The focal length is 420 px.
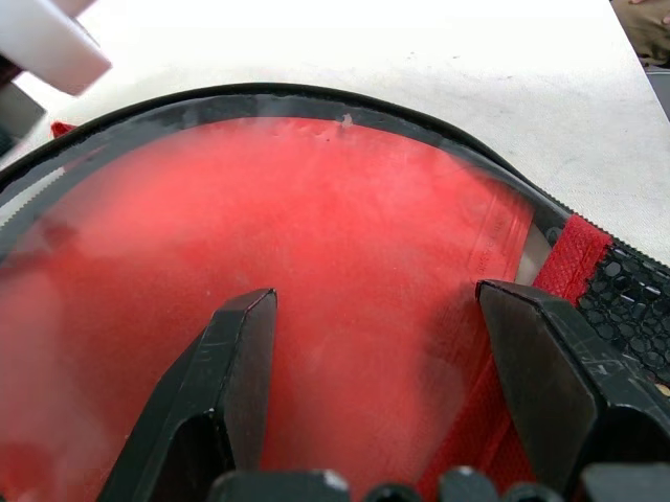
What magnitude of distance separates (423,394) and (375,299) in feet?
0.088

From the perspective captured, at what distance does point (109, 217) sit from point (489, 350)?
0.115m

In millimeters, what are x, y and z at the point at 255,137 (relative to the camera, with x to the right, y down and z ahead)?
(-28, -41, 147)

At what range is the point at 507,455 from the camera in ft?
0.281

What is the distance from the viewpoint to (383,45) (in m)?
0.204

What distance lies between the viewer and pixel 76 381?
96 millimetres

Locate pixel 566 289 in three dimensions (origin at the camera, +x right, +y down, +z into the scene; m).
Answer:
(0.059, 0.009, 0.104)

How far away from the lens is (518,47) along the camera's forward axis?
19.9cm

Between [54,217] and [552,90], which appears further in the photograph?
[552,90]

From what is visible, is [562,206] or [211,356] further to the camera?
[562,206]

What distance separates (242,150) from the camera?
14.3 centimetres

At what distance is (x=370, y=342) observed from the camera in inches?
4.08

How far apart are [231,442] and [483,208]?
0.321ft

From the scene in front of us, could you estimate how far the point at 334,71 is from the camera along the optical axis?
0.194 metres

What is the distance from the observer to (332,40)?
0.208 m

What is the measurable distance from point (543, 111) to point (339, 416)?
15.0 cm

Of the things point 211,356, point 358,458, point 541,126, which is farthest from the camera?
point 541,126

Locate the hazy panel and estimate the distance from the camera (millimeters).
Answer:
(345, 241), 122 millimeters
